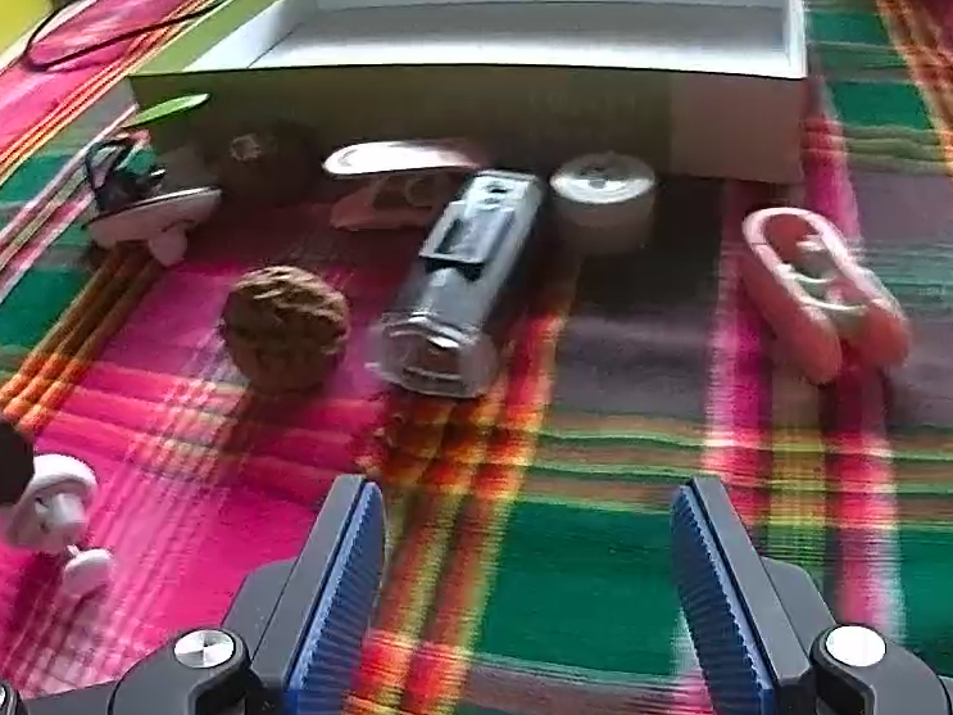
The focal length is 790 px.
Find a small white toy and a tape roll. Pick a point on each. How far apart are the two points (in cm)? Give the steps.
Small white toy: pixel (154, 206), depth ~ 21.3 cm
Tape roll: pixel (599, 200), depth ~ 20.0 cm
Gap in the image plane ~ 12.7 cm
Depth gap = 21.3 - 20.0 = 1.3 cm
Distance = sqrt(gap in the image plane**2 + depth gap**2) = sqrt(12.7**2 + 1.3**2) = 12.8 cm
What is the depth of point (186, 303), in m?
0.217
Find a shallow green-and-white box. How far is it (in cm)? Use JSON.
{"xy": [529, 37], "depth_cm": 32.5}
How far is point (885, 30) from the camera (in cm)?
31.0
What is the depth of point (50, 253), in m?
0.251
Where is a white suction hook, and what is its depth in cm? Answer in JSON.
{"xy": [55, 510], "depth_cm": 14.3}
